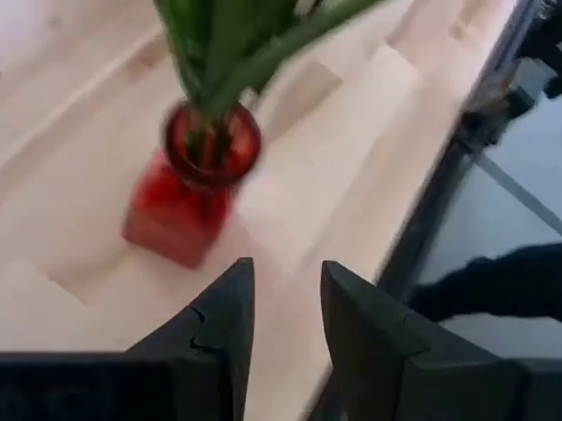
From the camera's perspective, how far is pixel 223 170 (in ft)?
0.449

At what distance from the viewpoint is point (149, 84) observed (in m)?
0.248

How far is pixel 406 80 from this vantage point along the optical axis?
339 mm

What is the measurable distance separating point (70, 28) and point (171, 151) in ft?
0.577

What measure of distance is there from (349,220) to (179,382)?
0.245 m

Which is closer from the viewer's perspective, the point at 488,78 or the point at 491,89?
the point at 491,89

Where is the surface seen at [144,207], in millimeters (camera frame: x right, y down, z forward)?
(-62, -1, 169)

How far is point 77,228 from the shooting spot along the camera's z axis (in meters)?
0.207

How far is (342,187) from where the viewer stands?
0.923ft

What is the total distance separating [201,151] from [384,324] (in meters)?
0.088

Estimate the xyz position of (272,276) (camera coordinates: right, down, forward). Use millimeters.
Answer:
(-6, 42, 241)

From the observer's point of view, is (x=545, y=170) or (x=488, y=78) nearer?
(x=488, y=78)

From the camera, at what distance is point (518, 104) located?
304 millimetres

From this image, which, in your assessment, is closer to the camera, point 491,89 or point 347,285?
point 347,285

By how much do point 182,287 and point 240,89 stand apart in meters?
0.142

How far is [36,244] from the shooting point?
197 mm

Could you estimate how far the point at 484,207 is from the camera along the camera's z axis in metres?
1.566

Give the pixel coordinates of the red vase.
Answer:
(191, 187)
